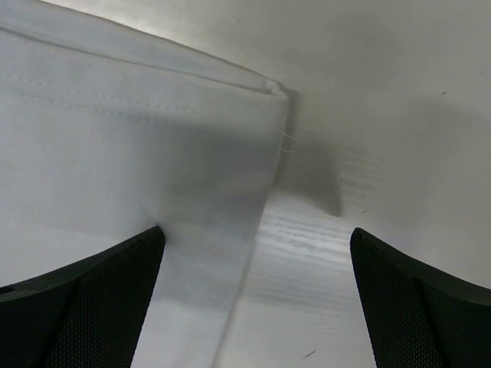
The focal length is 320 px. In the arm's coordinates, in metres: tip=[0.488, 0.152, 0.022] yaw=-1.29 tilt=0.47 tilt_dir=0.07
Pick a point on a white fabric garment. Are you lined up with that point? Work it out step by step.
White fabric garment: pixel (133, 132)
Where the gripper would land: (255, 228)
Offset right in the image ≈ -0.049 m
Offset up in the image ≈ 0.048 m
Image right, in the arm's axes = (cos(yaw), sin(yaw)) = (cos(-1.29), sin(-1.29)) = (0.277, -0.961)
Image up, in the arm's axes = (-sin(yaw), cos(yaw)) = (0.961, 0.277)
Move = offset right · image right + offset up · image up = -0.049 · (0.277, -0.961) + 0.048 · (0.961, 0.277) = (0.033, 0.060) m
Goal = tip + move = (0.488, 0.152) + (0.033, 0.060) = (0.521, 0.212) m
Distance to move = √(0.033² + 0.060²) = 0.068 m
Lined up (within 0.02 m)? 0.068 ≥ 0.02, so no
